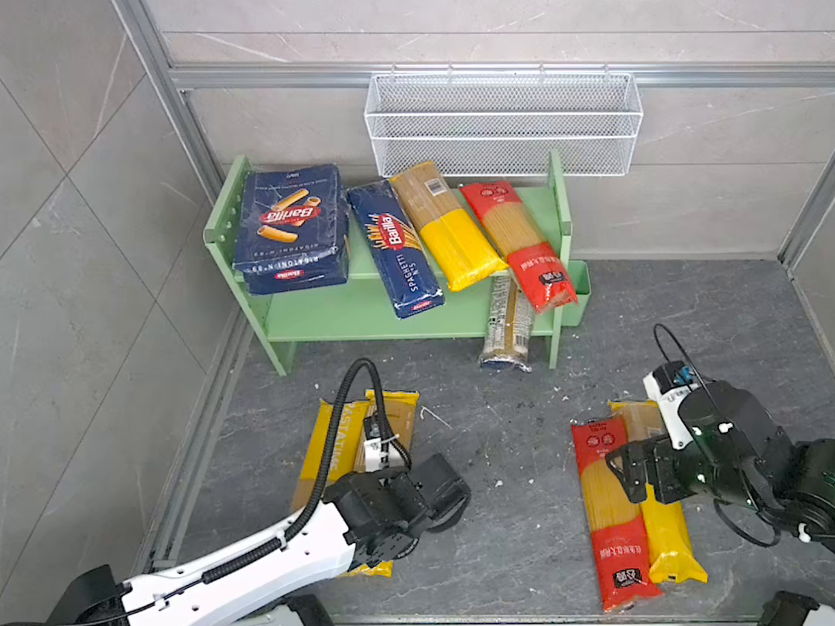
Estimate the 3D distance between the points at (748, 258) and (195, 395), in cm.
117.7
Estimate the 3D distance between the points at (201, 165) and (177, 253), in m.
0.174
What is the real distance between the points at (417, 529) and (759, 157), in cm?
91.6
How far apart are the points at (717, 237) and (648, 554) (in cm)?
71.0
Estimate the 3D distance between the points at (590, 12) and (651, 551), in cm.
81.4
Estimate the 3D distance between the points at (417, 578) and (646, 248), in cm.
82.2
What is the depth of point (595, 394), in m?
1.018
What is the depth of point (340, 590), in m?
0.813
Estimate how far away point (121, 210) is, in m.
0.819
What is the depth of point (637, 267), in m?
1.213
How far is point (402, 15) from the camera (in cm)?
87.3
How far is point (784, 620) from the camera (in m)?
0.662
